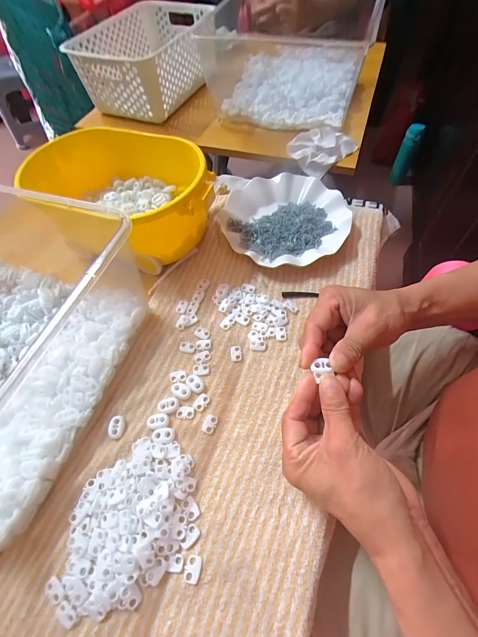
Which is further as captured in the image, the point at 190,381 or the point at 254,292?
the point at 254,292

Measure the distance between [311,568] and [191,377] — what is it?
0.659 feet

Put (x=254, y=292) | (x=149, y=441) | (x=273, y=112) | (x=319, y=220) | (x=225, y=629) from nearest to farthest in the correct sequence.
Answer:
(x=225, y=629)
(x=149, y=441)
(x=254, y=292)
(x=319, y=220)
(x=273, y=112)

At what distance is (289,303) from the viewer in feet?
1.21

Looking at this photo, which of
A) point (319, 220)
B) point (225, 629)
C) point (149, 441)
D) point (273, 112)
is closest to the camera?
point (225, 629)

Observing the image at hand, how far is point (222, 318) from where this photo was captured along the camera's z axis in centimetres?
36.5

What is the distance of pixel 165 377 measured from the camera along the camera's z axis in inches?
13.11

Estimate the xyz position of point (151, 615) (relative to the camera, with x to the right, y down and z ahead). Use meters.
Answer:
(-0.069, 0.236, 0.231)

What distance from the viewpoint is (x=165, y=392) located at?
0.32m

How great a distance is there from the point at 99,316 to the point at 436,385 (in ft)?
1.42

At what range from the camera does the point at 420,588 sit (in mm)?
172

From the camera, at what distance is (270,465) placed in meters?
0.28

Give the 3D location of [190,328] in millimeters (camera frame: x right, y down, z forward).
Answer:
(-59, 12, 360)

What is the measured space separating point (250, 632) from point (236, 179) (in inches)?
22.06

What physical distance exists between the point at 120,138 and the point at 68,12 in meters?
1.68

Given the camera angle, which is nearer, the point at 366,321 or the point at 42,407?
the point at 366,321

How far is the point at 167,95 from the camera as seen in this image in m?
0.61

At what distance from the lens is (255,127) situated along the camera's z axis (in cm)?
59.6

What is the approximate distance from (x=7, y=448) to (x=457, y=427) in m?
0.43

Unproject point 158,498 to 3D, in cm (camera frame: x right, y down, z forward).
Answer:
(-7.1, 16.1, 26.0)

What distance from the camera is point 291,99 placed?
1.988ft

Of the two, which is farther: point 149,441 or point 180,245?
point 180,245

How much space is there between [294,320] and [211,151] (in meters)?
0.44
